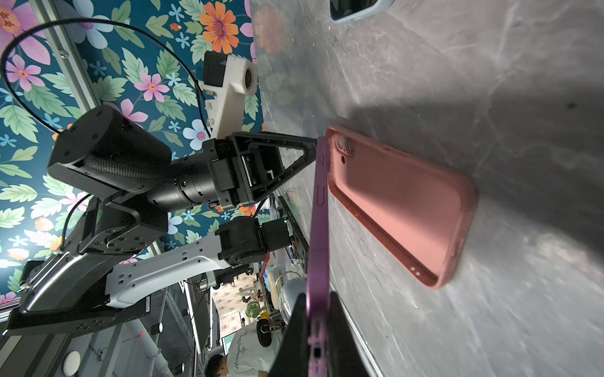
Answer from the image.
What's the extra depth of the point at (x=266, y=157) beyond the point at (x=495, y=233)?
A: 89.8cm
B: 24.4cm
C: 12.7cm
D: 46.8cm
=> C
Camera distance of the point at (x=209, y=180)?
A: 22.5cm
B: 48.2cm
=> A
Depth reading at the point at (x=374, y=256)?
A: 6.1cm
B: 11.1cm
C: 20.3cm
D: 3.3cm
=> C
